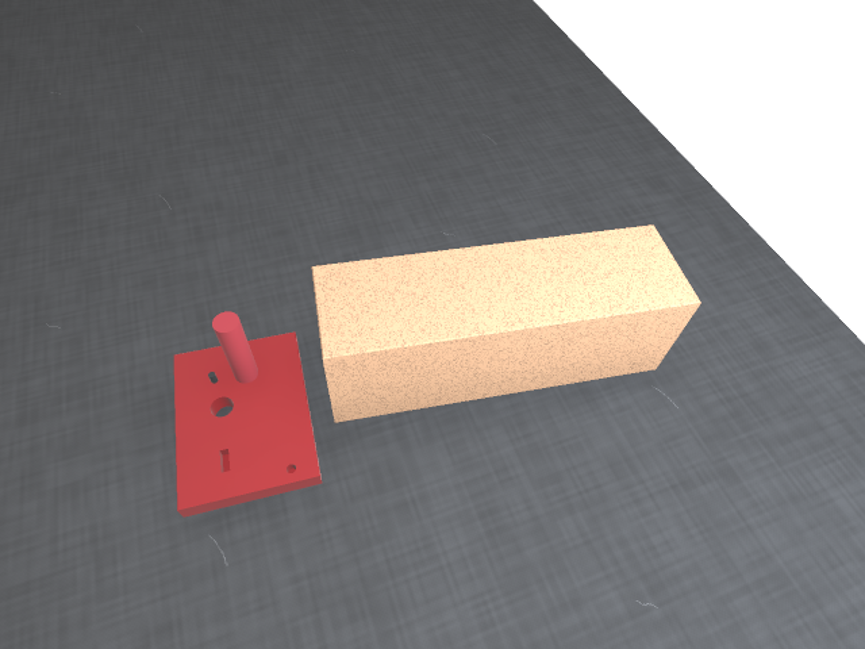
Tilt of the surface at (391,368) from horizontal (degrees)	90
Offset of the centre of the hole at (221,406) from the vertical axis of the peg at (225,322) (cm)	2.8
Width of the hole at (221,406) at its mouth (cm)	1.5
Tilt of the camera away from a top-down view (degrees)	36
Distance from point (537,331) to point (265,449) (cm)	18.3
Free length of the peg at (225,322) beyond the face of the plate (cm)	5.9
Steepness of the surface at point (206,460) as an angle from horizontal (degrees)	0
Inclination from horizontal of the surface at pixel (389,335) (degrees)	0
